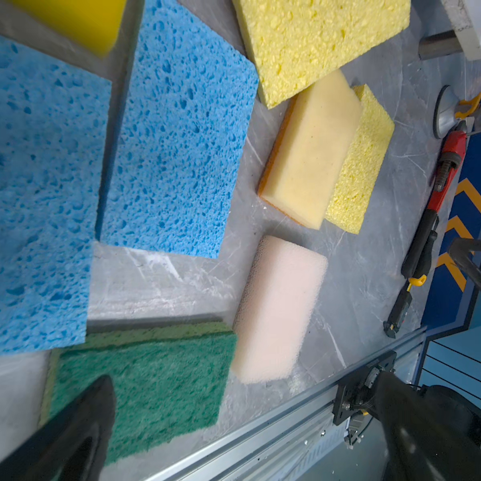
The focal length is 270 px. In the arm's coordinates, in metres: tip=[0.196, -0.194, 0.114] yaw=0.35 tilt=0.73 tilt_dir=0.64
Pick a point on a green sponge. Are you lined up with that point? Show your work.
Green sponge: pixel (166, 366)
Where the gripper would land, going straight down: (137, 288)
Offset right in the picture ≈ 0.007 m
Offset up in the picture ≈ -0.046 m
Picture right, in the arm's axes = (cos(yaw), sin(yaw)) = (cos(0.35), sin(0.35)) = (0.939, 0.343)
Picture up, in the arm's axes = (-sin(yaw), cos(yaw)) = (-0.343, 0.939)
Move = offset right × picture right + offset up × picture up = 0.007 × (0.939, 0.343) + (-0.046) × (-0.343, 0.939) = (0.022, -0.041) m
Goal = tip + move = (0.196, -0.194) + (0.022, -0.041) = (0.218, -0.235) m
Length of the move = √(0.022² + (-0.041)²) = 0.047 m
Lined up (within 0.02 m)? 0.047 ≥ 0.02, so no
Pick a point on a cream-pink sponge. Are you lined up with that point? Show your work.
Cream-pink sponge: pixel (284, 283)
Where the gripper would land, going straight down: (137, 288)
Offset right in the picture ≈ 0.110 m
Offset up in the picture ≈ -0.021 m
Picture right, in the arm's axes = (cos(yaw), sin(yaw)) = (cos(0.35), sin(0.35)) = (0.939, 0.343)
Picture up, in the arm's axes = (-sin(yaw), cos(yaw)) = (-0.343, 0.939)
Move = offset right × picture right + offset up × picture up = 0.110 × (0.939, 0.343) + (-0.021) × (-0.343, 0.939) = (0.110, 0.018) m
Goal = tip + move = (0.196, -0.194) + (0.110, 0.018) = (0.306, -0.176) m
Length of the move = √(0.110² + 0.018²) = 0.111 m
Lined up (within 0.02 m)? 0.111 ≥ 0.02, so no
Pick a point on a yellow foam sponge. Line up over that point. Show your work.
Yellow foam sponge: pixel (346, 211)
Where the gripper would land, going straight down: (137, 288)
Offset right in the picture ≈ 0.208 m
Offset up in the picture ≈ 0.023 m
Picture right, in the arm's axes = (cos(yaw), sin(yaw)) = (cos(0.35), sin(0.35)) = (0.939, 0.343)
Picture up, in the arm's axes = (-sin(yaw), cos(yaw)) = (-0.343, 0.939)
Move = offset right × picture right + offset up × picture up = 0.208 × (0.939, 0.343) + 0.023 × (-0.343, 0.939) = (0.187, 0.093) m
Goal = tip + move = (0.196, -0.194) + (0.187, 0.093) = (0.383, -0.101) m
Length of the move = √(0.187² + 0.093²) = 0.209 m
Lined up before moving (within 0.02 m)? 0.209 ≥ 0.02, so no
